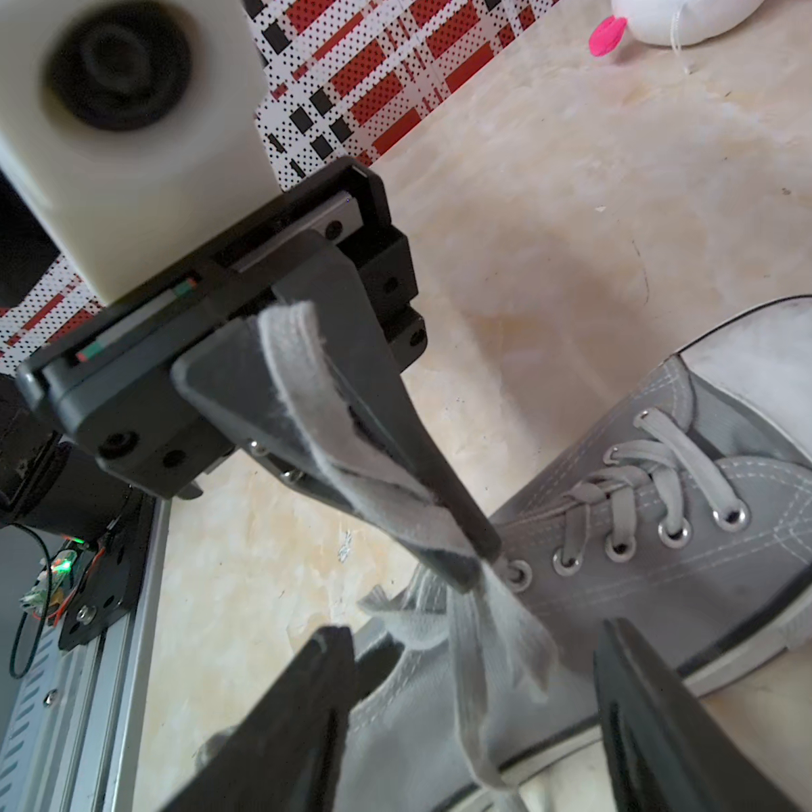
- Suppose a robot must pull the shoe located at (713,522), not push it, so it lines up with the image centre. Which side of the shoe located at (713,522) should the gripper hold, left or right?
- left
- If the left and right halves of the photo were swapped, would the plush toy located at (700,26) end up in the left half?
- yes
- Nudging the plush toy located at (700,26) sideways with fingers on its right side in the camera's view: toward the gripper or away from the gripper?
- toward the gripper
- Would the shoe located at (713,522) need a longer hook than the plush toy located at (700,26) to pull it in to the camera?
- no
